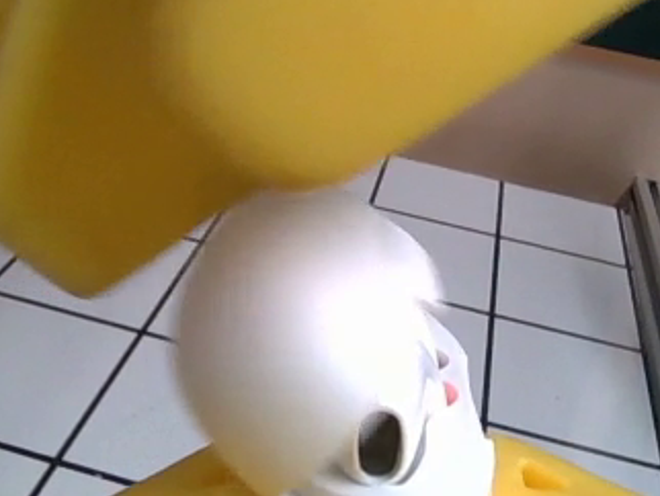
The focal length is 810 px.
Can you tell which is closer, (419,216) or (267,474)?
(267,474)

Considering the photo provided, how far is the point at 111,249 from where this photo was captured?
7.3 cm

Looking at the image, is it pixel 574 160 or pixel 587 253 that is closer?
pixel 587 253

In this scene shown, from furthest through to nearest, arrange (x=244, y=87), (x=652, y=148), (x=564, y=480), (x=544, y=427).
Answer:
1. (x=652, y=148)
2. (x=544, y=427)
3. (x=564, y=480)
4. (x=244, y=87)

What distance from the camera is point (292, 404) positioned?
6.4 centimetres

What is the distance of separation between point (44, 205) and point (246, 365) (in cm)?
2.3

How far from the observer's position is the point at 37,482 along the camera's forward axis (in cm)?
38.0

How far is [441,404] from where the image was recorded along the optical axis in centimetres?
6.9

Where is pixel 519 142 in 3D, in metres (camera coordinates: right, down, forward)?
(0.175, -0.098, 0.741)

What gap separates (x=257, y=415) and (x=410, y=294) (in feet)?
0.055

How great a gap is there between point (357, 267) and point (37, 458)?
36.6 centimetres

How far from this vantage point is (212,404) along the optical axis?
0.217 feet

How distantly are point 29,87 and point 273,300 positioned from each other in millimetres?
30

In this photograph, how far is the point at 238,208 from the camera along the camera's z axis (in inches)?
3.11

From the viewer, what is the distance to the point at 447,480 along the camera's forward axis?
0.067m

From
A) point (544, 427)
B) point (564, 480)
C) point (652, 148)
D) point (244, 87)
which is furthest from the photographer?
point (652, 148)

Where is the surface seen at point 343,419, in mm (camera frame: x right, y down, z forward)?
(1, 13, 64)

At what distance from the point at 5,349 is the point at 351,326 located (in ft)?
1.387

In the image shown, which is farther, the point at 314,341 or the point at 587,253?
the point at 587,253

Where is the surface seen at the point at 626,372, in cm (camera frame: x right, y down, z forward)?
(18.4, 7.7, 50.6)

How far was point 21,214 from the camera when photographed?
68mm

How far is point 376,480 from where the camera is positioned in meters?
0.065

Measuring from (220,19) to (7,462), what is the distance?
385 millimetres
